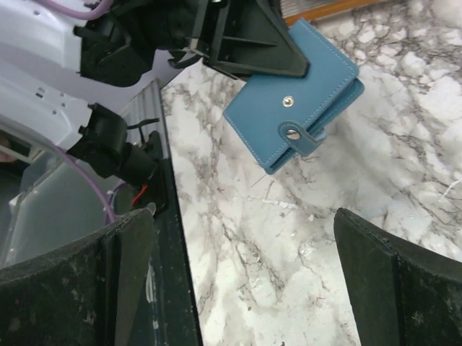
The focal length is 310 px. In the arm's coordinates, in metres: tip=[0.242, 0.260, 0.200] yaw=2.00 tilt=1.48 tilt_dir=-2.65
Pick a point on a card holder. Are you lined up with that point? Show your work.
Card holder: at (282, 108)
Spot straight below the gripper: (359, 293)
Error right in the picture: about 0.000 m
Error up in the picture: about 0.116 m
Picture right, in the arm's axes = (cos(yaw), sin(yaw)) = (cos(2.00), sin(2.00)) = (-0.416, 0.909)
Picture up, in the arm's axes = (-sin(yaw), cos(yaw)) = (-0.909, -0.416)
Move = error right * picture right + error up * picture up = 0.000 * (-0.416, 0.909) + 0.116 * (-0.909, -0.416) = (-0.105, -0.048) m
New position = tip + move = (0.242, 0.260) + (-0.105, -0.048) = (0.137, 0.212) m
Distance to move = sqrt((-0.105)^2 + (-0.048)^2) = 0.115 m
Lined up (within 0.02 m)? 0.115 >= 0.02, so no
